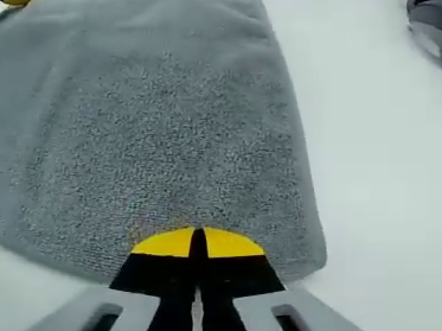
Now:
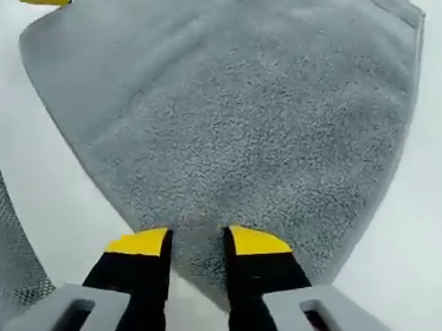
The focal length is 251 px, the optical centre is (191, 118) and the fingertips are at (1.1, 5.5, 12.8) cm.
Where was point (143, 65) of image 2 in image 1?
[27, 133]
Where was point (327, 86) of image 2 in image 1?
[199, 66]
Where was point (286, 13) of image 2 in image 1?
[128, 25]
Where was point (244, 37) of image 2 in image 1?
[105, 61]
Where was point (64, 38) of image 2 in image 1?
out of view
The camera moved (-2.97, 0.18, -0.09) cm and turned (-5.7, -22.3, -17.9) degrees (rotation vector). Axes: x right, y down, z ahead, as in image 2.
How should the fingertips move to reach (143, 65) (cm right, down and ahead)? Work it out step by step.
Match in image 1: (27, 133)
Lens distortion: too large to triangulate
Depth ≈ 18.7 cm
Right of the camera = (x - centre x) · depth / focal length = (143 - 191) · 18.7 / 251 = -3.6 cm
Down from the camera = (y - centre y) · depth / focal length = (65 - 118) · 18.7 / 251 = -3.9 cm
From the fingertips = (right, down, depth) - fingertips = (-3.6, -3.9, 18.7) - (1.1, 5.5, 12.8) = (-4.7, -9.4, 5.9) cm
Would closing now pinch that exact spot? no
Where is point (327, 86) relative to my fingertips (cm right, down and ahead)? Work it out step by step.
Match in image 1: (199, 66)
Lens distortion: too large to triangulate
Depth ≈ 15.6 cm
Right of the camera ≈ 9.5 cm
Down from the camera ≈ -2.3 cm
From the fingertips = (right, down, depth) - fingertips = (9.5, -2.3, 15.6) - (1.1, 5.5, 12.8) = (8.4, -7.8, 2.8) cm
Would closing now pinch that exact spot? no
